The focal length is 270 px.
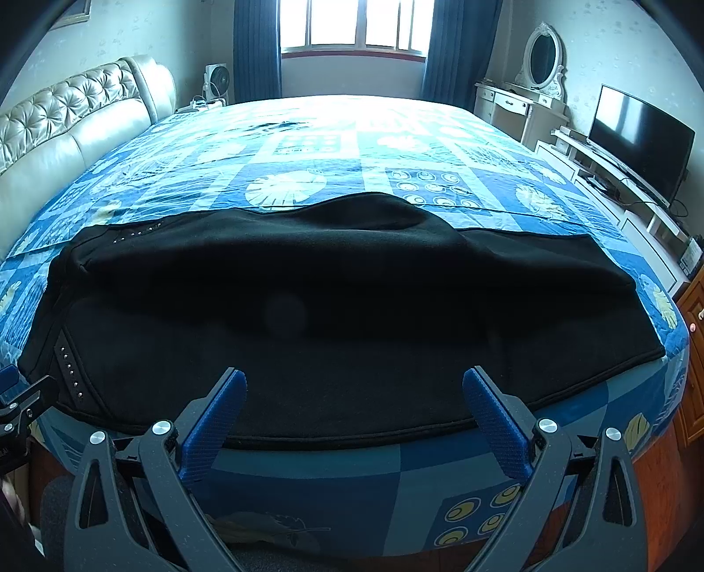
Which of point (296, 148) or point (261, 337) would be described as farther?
point (296, 148)

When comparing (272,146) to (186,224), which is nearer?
(186,224)

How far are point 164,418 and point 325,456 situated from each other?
0.386ft

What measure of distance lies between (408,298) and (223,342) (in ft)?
0.508

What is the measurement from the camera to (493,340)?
0.202 metres

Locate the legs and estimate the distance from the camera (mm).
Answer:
(352, 317), 214 mm

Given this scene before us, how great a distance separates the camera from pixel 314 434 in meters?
0.154

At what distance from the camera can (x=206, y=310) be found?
0.206 metres

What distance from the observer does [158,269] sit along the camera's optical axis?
0.213 m

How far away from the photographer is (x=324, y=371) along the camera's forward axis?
18.4 cm

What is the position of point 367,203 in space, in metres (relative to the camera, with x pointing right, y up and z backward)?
(0.012, 0.097, -0.277)

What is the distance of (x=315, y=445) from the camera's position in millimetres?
150

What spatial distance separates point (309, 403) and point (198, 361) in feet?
0.299

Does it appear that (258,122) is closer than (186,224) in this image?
No

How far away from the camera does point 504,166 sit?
53.7 cm

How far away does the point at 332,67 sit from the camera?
212.6 centimetres

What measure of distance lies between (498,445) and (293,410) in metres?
0.129

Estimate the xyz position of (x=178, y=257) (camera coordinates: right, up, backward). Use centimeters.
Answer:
(-16.6, 3.5, -21.2)

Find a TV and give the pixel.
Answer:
(637, 141)
